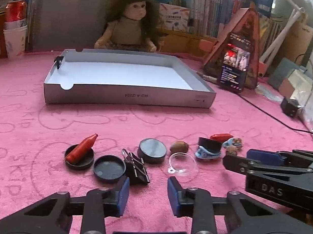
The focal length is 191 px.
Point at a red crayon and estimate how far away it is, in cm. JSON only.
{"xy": [82, 147], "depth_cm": 19.4}
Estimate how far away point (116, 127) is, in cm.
25.9
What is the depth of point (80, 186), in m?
0.175
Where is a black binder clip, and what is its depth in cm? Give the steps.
Pixel: (136, 169)
Edge pixels: (129, 151), (140, 184)
Size in the image = √((140 − 129)² + (184 − 151)²) = 35 px
Real size ≈ 3.7 cm
Depth = focal length × real size / size in the image = 191 × 3.7 / 35 = 20.2 cm
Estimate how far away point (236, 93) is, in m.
0.474
